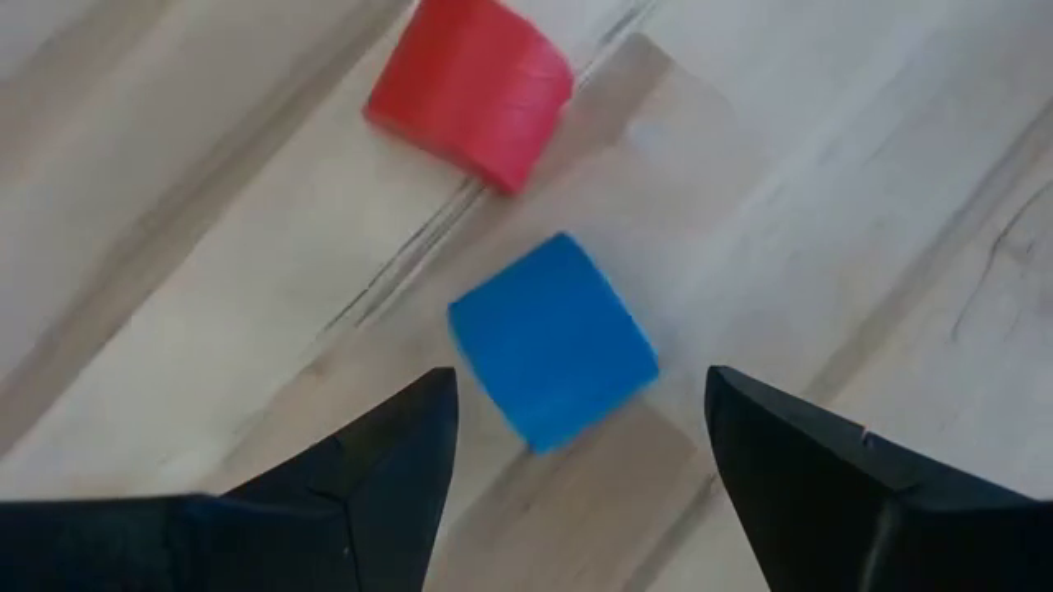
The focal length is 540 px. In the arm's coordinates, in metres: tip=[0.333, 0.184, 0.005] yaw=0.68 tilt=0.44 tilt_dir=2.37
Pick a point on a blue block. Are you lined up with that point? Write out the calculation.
Blue block: pixel (550, 337)
Spot straight below the gripper: (588, 388)
Gap right in the image ≈ -0.008 m
Gap up in the image ≈ 0.011 m
Image right, in the arm's axes = (cos(yaw), sin(yaw)) = (cos(0.68), sin(0.68)) = (0.778, 0.629)
Image up, in the arm's axes = (-sin(yaw), cos(yaw)) = (-0.629, 0.778)
Move = gap right * image right + gap up * image up = -0.008 * (0.778, 0.629) + 0.011 * (-0.629, 0.778) = (-0.013, 0.004) m
New position = tip + move = (0.333, 0.184) + (-0.013, 0.004) = (0.320, 0.188) m
Distance to move = sqrt((-0.013)^2 + 0.004^2) = 0.014 m
Lined up (within 0.02 m)? 0.014 < 0.02, so yes
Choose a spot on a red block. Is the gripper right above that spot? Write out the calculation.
Red block: pixel (473, 89)
Spot straight below the gripper: (588, 388)
Gap right in the image ≈ -0.023 m
Gap up in the image ≈ 0.060 m
Image right, in the arm's axes = (cos(yaw), sin(yaw)) = (cos(0.68), sin(0.68)) = (0.778, 0.629)
Image up, in the arm's axes = (-sin(yaw), cos(yaw)) = (-0.629, 0.778)
Move = gap right * image right + gap up * image up = -0.023 * (0.778, 0.629) + 0.060 * (-0.629, 0.778) = (-0.056, 0.032) m
New position = tip + move = (0.333, 0.184) + (-0.056, 0.032) = (0.277, 0.216) m
Distance to move = sqrt((-0.056)^2 + 0.032^2) = 0.064 m
Lined up (within 0.02 m)? 0.064 >= 0.02, so no
